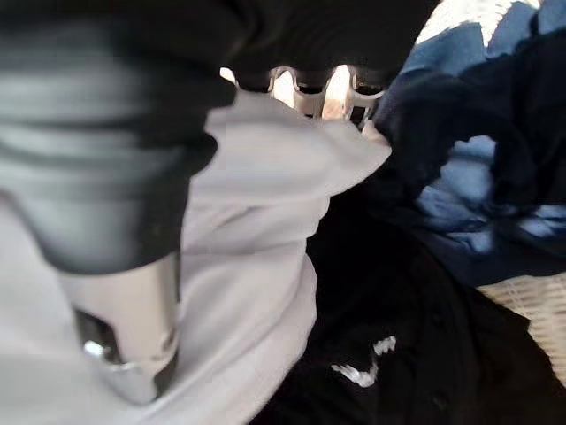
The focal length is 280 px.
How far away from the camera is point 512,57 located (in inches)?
5.99

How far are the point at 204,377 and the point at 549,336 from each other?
0.25m

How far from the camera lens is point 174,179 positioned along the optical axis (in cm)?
5.5

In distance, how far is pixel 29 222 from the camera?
2.10 inches

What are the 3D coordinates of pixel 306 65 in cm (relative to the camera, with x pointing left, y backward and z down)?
(-1.0, -7.6, -4.4)

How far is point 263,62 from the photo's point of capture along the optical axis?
0.07 metres

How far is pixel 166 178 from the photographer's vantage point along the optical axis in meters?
0.05

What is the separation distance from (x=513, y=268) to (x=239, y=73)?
191 mm

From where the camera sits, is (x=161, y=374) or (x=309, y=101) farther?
(x=309, y=101)

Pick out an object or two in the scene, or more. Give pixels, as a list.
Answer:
- dark blue garment [494,176]

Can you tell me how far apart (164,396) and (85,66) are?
0.10m

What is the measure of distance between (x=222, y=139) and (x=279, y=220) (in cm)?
3.6

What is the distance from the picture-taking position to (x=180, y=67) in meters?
0.05

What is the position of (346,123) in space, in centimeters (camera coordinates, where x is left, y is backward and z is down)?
(-3.1, -11.5, -4.2)

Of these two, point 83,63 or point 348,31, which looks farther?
point 348,31

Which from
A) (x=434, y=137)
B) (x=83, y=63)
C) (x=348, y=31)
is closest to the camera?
(x=83, y=63)

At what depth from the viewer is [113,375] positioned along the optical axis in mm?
77

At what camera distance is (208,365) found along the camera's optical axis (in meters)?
0.10
